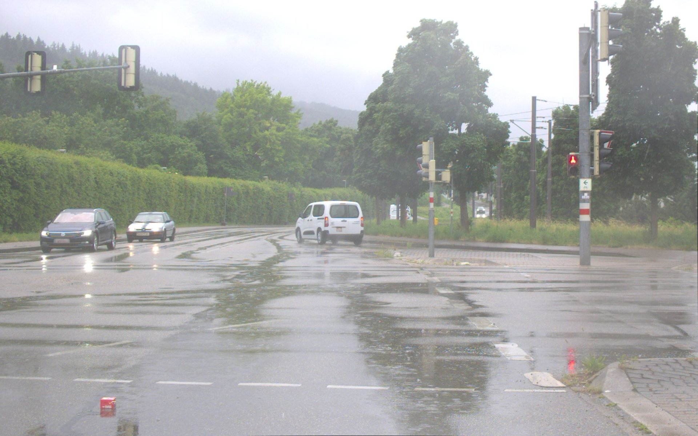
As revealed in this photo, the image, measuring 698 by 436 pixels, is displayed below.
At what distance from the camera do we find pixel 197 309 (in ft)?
57.4

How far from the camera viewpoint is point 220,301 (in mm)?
18967

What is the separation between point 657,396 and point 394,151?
4400 centimetres

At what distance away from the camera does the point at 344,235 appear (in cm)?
5005

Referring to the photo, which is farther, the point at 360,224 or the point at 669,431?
the point at 360,224

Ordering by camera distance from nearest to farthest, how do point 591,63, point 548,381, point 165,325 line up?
point 548,381, point 165,325, point 591,63

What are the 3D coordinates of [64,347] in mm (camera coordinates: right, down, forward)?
(-2901, 1370, 12784)

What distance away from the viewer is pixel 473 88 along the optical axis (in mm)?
52549

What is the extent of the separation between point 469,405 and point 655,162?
3763cm

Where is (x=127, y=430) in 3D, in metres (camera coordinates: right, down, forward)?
(-1.45, 1.43, 8.25)

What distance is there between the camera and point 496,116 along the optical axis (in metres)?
55.3

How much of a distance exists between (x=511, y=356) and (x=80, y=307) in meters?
7.74

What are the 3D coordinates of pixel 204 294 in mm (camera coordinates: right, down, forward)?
(-2320, 1309, 20352)

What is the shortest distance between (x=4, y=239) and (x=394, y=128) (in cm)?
1714

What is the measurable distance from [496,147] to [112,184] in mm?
24991

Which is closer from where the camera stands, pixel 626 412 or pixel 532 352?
pixel 626 412

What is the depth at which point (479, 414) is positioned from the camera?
8.85m

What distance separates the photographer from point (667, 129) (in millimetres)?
44818

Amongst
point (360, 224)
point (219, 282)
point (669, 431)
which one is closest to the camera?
point (669, 431)

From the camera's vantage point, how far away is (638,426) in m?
8.47

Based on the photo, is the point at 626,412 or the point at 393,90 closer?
the point at 626,412

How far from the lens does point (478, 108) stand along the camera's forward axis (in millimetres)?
52864

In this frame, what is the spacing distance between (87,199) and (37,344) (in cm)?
5125
